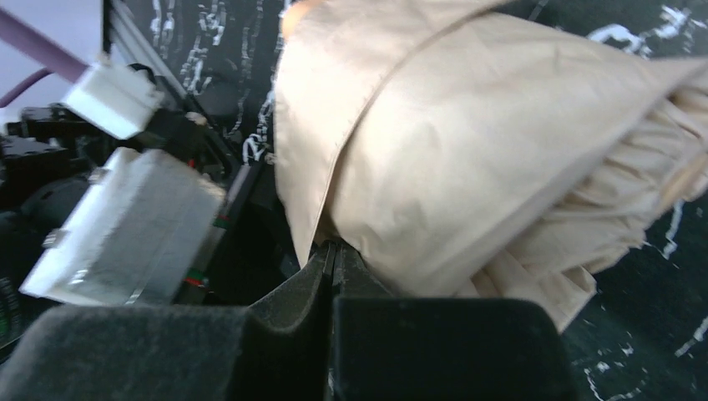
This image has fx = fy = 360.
The surface at (x=354, y=272) has a depth from the camera of 10cm.
When the surface at (x=193, y=296) and the surface at (x=245, y=21) are compared by distance to the camera, the closer is the surface at (x=193, y=296).
From the lens, the surface at (x=524, y=355) is about 3cm away.
The camera's distance to the surface at (x=490, y=120) comes out to 10cm.
As the crow flies, the surface at (x=193, y=296) to the surface at (x=245, y=21) is 25cm.
The surface at (x=132, y=60) lies at roughly 52cm from the camera.
In this image, the depth of the surface at (x=572, y=210) is roughly 11cm.
The 3D distance between the surface at (x=572, y=210) and the surface at (x=490, y=120) comes to 4cm.
